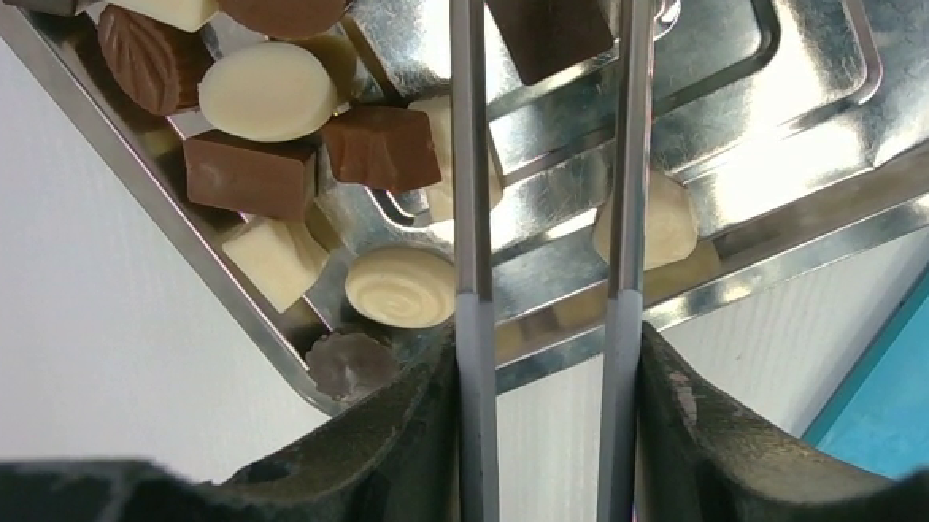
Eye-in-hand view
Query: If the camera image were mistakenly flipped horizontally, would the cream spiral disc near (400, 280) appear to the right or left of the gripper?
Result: right
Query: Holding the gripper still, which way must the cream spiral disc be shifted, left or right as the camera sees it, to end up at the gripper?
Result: right
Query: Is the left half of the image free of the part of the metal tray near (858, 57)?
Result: yes
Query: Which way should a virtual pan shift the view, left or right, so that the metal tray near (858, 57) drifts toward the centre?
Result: right
